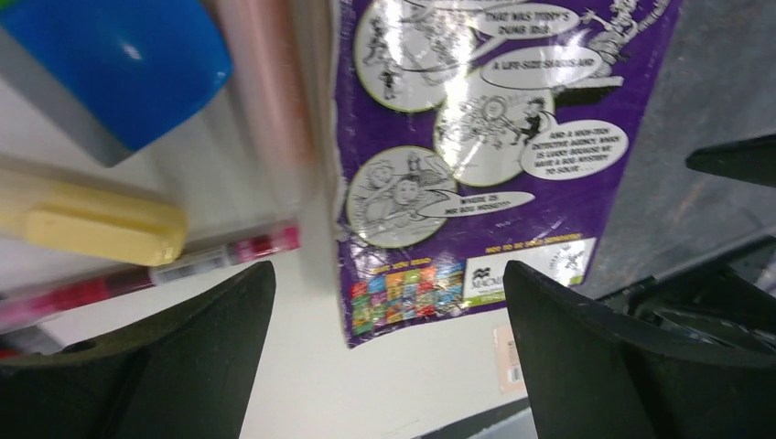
in the photo, does the white folder seen at (366, 384) have to go down or up to get to the red pen seen at (184, 265)?
up

Going by the photo, to move the red pen seen at (184, 265) to where the white folder seen at (366, 384) is, would you go right or left?
right

How do I get the white folder seen at (366, 384) to the location of the yellow highlighter seen at (91, 224)? Answer in camera directions: left/right, up/down, forward/back. Answer in inches.
left: 3.3; up: 3.9; back: 4.4

left or right: which way should the blue block seen at (128, 64) move to be centred horizontally in the shot?
right

